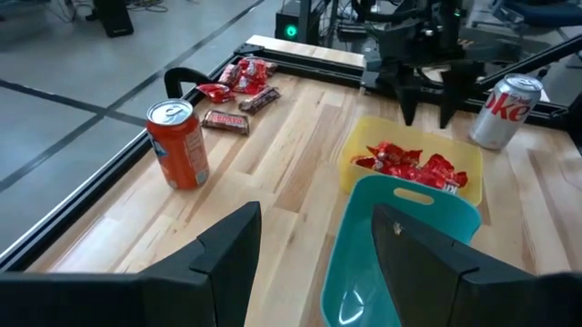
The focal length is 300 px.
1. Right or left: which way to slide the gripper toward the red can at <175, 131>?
left
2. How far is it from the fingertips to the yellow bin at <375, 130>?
About 404mm from the yellow bin at <375, 130>.
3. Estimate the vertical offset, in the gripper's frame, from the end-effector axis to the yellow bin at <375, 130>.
Go 55mm down.
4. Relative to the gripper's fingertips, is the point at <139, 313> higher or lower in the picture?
In the picture, the point at <139, 313> appears lower than the gripper's fingertips.
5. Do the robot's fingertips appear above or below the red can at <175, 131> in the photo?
The robot's fingertips appear below the red can at <175, 131> in the photo.
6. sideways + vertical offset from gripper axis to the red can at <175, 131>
It's 155mm left and 27mm down.
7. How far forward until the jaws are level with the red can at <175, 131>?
Approx. 255mm.
